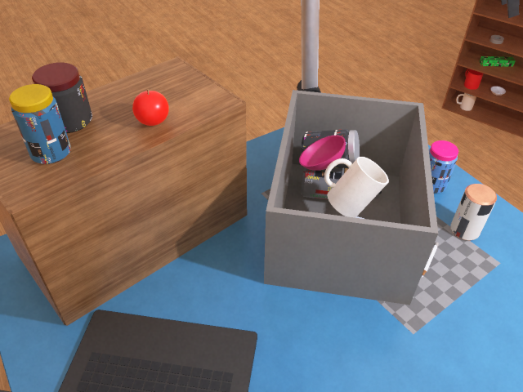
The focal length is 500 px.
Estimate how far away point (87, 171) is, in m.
0.82
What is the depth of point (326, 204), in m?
1.21
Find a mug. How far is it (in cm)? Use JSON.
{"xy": [355, 185], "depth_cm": 98.2}
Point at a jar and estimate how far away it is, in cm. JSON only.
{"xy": [40, 123], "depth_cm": 77.1}
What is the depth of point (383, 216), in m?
1.19
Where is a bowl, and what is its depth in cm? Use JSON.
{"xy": [323, 153], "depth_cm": 109.8}
